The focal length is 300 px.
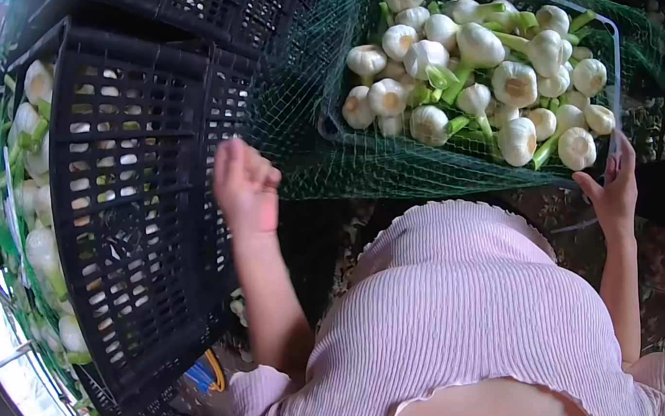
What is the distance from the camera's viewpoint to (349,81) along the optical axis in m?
0.421

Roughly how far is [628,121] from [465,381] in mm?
1576

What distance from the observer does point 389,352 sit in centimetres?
19.3

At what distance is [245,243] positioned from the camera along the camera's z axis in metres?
0.311

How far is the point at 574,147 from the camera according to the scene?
29.8 cm

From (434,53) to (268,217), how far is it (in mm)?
287

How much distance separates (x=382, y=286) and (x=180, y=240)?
30.3cm

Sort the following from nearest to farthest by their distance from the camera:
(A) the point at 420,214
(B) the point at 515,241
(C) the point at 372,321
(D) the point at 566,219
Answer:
(C) the point at 372,321, (B) the point at 515,241, (A) the point at 420,214, (D) the point at 566,219

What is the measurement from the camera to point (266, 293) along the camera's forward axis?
32.6 centimetres

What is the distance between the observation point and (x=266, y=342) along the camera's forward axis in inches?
12.83

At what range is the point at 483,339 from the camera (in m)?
0.174

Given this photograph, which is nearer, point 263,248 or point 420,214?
point 263,248

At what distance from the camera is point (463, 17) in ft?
1.134

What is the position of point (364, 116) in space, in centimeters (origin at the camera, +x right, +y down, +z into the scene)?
(4.3, -13.0, 41.4)

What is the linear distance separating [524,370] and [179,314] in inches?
17.67

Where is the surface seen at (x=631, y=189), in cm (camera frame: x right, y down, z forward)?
(35.0, -1.5, 22.2)

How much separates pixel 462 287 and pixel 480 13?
38.6 cm

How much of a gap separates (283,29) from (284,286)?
772mm

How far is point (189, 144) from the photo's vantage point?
1.221 feet

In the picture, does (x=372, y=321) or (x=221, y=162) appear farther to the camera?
(x=221, y=162)

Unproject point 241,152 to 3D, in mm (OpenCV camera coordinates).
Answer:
(-99, -58, 313)

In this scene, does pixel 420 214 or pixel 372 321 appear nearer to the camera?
pixel 372 321

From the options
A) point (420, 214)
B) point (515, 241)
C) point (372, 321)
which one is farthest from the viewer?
point (420, 214)
